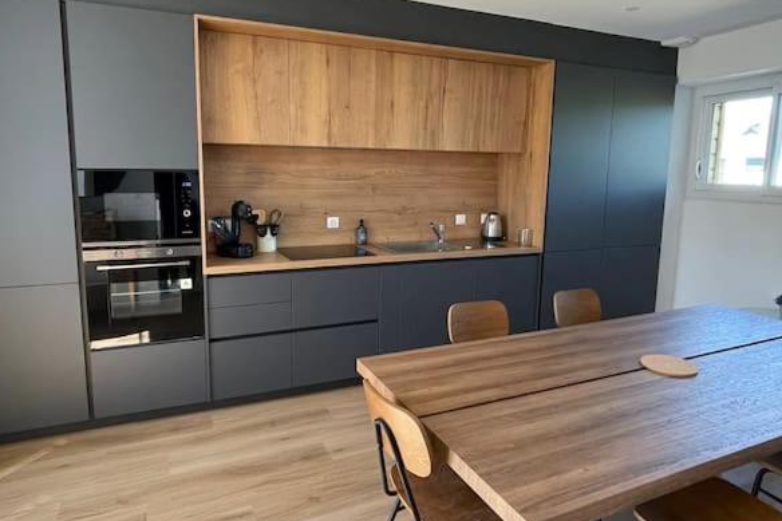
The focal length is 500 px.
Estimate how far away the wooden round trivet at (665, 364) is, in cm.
189.1
